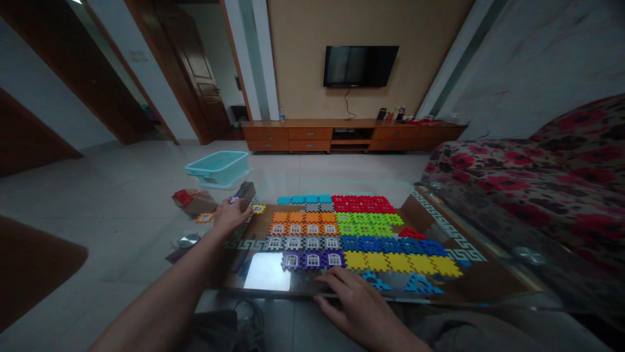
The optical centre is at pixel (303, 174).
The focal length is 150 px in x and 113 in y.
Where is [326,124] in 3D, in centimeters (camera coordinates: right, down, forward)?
(28.1, -83.6, 188.8)

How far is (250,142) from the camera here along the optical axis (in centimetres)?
186.4

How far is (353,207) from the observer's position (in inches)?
22.00

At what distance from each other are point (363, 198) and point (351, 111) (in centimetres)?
185.0

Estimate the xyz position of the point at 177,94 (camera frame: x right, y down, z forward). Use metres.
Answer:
(-1.554, -1.312, 1.849)

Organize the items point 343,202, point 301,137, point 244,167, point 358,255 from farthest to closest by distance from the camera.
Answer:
point 301,137
point 244,167
point 343,202
point 358,255

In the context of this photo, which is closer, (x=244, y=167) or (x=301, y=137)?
(x=244, y=167)

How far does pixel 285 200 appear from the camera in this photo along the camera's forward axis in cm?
60.1

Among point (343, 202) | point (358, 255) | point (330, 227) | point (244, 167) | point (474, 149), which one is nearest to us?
point (358, 255)

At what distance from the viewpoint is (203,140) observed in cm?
264.2

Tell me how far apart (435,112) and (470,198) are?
5.498 feet

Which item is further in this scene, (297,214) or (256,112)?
(256,112)

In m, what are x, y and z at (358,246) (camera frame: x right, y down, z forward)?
(0.151, 0.259, 0.418)

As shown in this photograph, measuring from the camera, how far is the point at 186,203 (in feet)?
3.194

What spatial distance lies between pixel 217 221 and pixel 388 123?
100.59 inches

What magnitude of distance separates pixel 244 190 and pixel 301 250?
1.791ft

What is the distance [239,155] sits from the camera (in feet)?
2.395

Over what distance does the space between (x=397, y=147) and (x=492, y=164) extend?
94.6 centimetres

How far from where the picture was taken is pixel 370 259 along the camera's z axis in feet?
1.260

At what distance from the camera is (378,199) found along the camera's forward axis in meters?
0.599

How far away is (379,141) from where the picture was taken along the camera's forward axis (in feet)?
5.747

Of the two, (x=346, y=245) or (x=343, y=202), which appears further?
(x=343, y=202)

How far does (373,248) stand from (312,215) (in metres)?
0.209
